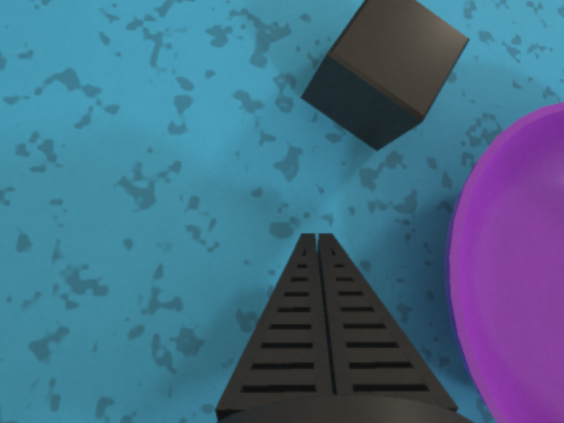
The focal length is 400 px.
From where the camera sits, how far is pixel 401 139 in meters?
0.163

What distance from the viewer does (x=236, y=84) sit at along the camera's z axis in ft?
0.500

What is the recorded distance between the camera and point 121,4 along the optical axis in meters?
0.148

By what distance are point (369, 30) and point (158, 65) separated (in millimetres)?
78

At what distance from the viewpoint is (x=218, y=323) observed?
14.1 cm

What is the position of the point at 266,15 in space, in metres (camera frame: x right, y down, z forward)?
(-0.006, -0.080, 0.159)

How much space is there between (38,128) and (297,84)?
0.095m

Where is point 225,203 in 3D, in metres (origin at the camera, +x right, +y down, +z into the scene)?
(-0.020, -0.003, 0.146)

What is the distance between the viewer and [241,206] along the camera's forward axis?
0.147 metres

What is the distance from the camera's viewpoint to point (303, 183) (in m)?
0.153

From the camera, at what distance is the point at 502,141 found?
0.133m

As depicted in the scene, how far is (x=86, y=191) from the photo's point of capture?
0.451 feet

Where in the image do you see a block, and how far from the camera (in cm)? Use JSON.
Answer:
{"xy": [385, 66], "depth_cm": 12.4}
